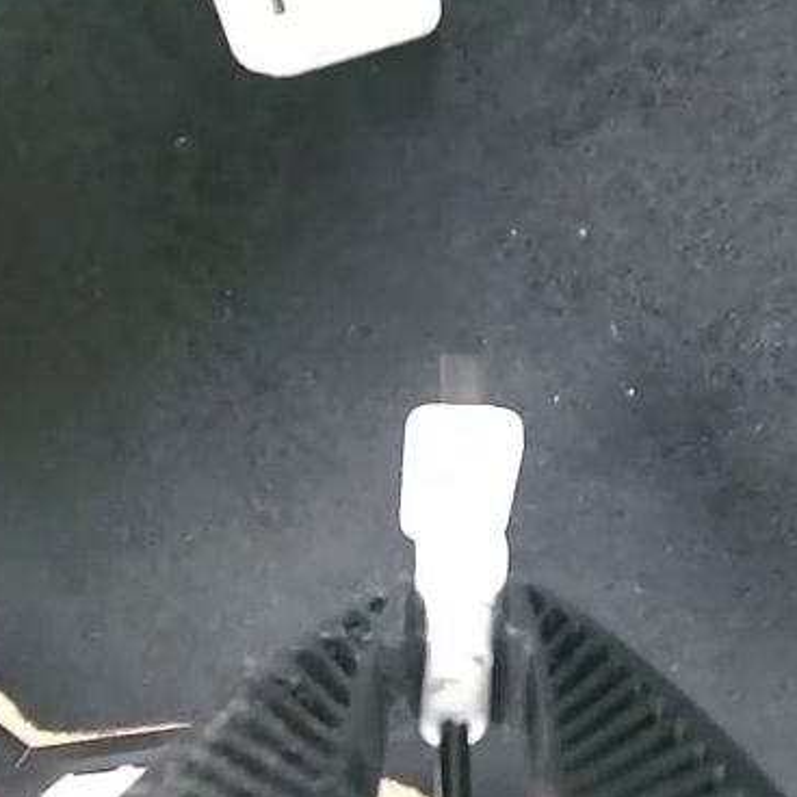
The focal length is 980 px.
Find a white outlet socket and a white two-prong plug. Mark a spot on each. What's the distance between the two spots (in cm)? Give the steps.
White outlet socket: at (323, 20), depth: about 15.3 cm
White two-prong plug: at (462, 507), depth: about 12.7 cm
Offset across the image: about 7.8 cm
Depth offset = 15.3 - 12.7 = 2.6 cm
Straight-line distance = sqrt(offset across the image^2 + depth offset^2) = sqrt(7.8^2 + 2.6^2) = 8.2 cm
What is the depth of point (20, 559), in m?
0.195
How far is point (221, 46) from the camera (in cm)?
15.5
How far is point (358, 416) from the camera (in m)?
0.180
